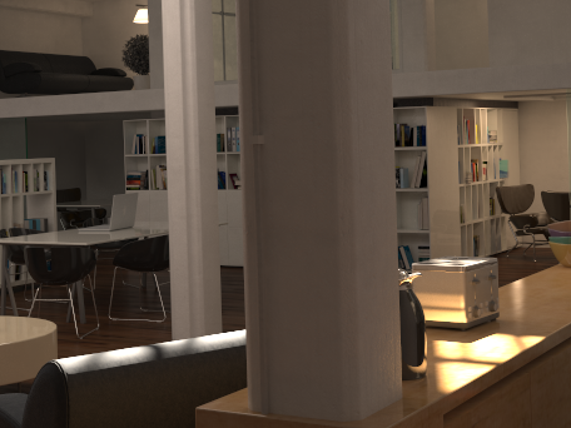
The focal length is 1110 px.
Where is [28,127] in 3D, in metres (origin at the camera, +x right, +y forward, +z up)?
(-5.51, 23.43, 1.86)

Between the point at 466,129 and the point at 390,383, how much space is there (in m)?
14.4

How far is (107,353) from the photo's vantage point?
196 inches

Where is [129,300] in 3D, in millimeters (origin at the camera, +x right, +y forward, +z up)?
(-2064, 14694, -1148)

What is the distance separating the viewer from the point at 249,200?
3664mm

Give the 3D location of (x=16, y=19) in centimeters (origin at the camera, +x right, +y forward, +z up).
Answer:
(-569, 2306, 412)

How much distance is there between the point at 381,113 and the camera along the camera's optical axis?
3709mm

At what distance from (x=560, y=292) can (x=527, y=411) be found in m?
1.72

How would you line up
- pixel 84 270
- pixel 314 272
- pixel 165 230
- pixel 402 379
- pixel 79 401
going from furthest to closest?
pixel 165 230 → pixel 84 270 → pixel 79 401 → pixel 402 379 → pixel 314 272

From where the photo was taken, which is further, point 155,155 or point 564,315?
point 155,155

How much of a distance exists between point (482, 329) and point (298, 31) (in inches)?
84.4

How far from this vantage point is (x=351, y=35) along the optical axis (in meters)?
3.51

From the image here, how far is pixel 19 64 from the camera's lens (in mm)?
21547

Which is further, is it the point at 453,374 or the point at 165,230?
the point at 165,230

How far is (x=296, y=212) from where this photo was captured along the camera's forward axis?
3584 millimetres

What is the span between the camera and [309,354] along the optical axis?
142 inches

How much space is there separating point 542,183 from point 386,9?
16.9 meters

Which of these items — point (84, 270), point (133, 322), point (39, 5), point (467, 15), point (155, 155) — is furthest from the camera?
point (39, 5)

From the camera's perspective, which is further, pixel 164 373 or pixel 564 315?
pixel 564 315

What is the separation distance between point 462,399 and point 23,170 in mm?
12858

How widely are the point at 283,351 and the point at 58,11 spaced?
21.2 m

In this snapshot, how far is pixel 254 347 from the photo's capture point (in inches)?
146

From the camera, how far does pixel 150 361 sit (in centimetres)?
505
